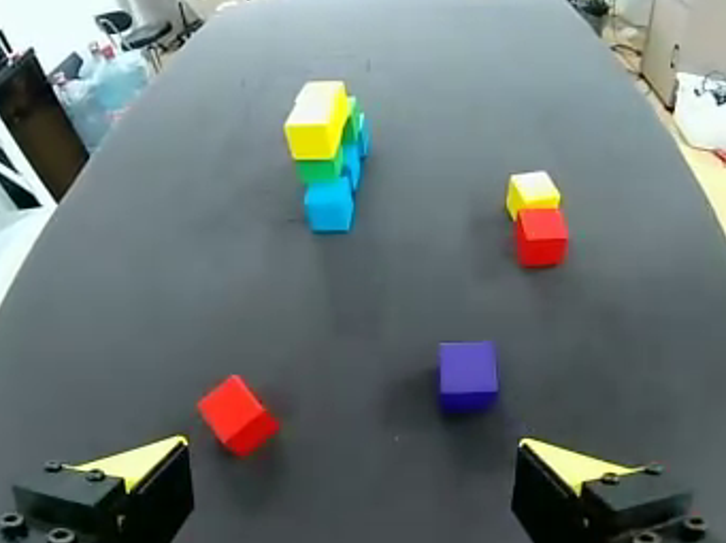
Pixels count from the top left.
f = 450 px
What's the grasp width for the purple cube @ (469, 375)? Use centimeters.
3.1 centimeters
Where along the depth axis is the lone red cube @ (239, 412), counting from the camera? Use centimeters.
23.6 centimeters
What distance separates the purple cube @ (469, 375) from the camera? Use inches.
9.1 inches
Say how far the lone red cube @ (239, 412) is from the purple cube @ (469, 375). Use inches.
5.0 inches
